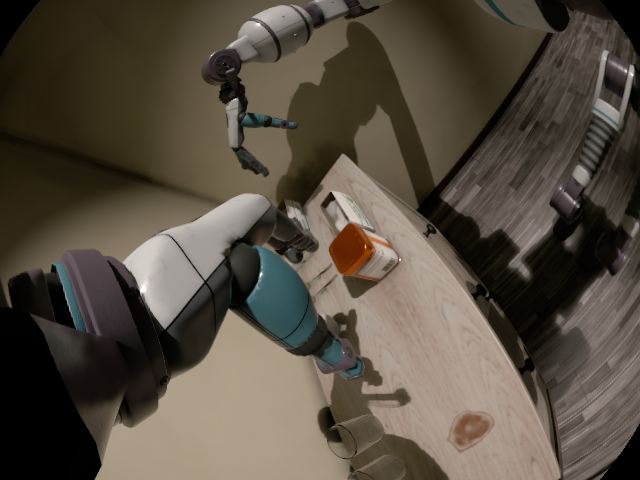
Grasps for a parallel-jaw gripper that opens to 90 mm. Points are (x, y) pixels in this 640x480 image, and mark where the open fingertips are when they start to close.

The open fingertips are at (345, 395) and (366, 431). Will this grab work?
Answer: No

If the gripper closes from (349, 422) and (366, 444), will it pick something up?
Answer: No

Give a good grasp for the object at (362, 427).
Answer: [[354, 415], [368, 454]]

